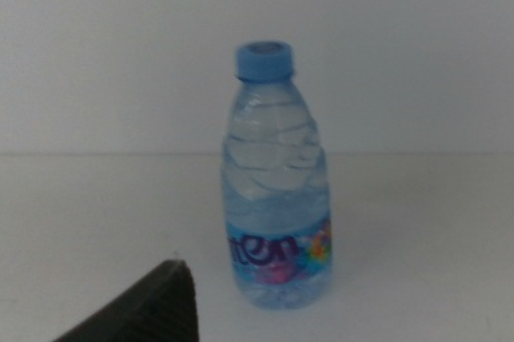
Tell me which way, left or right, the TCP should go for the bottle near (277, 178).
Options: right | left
left

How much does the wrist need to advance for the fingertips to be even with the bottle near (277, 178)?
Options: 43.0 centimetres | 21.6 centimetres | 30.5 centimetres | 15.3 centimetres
21.6 centimetres

